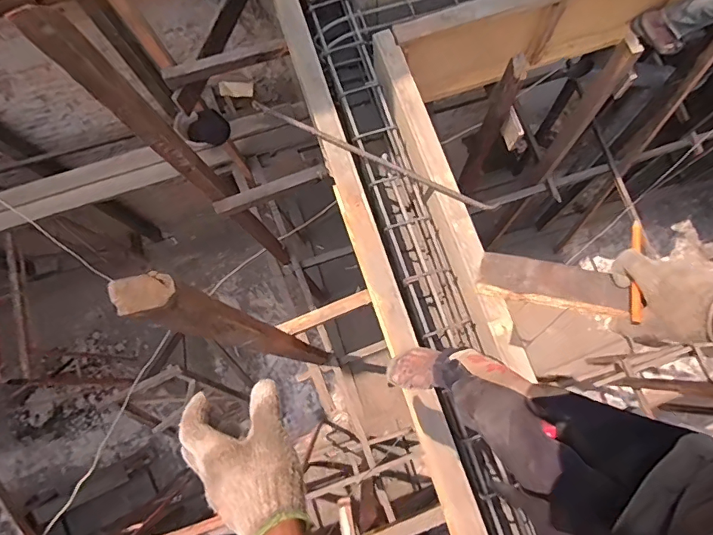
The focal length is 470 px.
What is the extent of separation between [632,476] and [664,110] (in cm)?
244.2

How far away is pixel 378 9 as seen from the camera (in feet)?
5.16

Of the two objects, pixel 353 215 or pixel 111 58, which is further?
pixel 111 58

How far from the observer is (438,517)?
61.85 inches

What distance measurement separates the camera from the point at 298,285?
9.701 feet

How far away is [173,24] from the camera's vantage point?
2520 millimetres

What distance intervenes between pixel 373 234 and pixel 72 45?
796mm

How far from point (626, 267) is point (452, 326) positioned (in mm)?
971

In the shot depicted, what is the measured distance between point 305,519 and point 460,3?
5.421 feet

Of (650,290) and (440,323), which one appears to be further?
(440,323)

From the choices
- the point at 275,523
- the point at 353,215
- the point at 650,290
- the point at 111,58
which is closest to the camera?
the point at 275,523

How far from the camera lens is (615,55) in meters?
1.95

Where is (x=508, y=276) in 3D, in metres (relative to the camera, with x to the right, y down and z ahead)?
(0.206, 0.013, 0.619)

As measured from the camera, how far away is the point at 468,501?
1.19m

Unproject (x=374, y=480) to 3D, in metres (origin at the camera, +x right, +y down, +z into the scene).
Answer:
(0.106, 1.166, 2.550)

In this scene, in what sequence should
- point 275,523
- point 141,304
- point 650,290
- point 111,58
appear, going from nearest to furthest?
point 275,523
point 650,290
point 141,304
point 111,58

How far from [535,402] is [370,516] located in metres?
1.62

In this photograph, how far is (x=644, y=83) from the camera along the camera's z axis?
7.688 feet

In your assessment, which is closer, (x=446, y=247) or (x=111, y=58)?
(x=446, y=247)

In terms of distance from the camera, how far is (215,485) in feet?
1.36

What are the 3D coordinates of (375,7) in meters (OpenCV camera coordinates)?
(0.067, -0.873, 1.568)

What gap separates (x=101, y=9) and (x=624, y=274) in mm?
2431

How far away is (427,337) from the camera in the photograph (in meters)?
1.30
